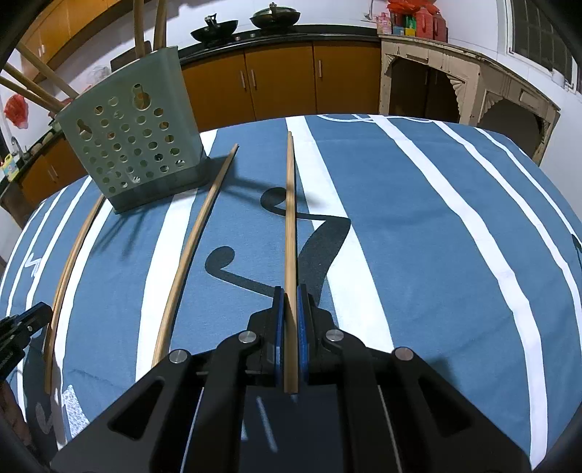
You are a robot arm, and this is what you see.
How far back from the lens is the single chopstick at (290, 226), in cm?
That's 16.6 cm.
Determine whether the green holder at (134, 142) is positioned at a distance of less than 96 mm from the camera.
no
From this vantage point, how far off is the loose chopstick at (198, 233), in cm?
It's 17.3 cm away.
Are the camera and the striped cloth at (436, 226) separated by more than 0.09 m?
yes
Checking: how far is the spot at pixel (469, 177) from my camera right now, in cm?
The depth is 20.1 cm.
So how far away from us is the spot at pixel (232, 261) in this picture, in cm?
Approximately 15.5 cm.
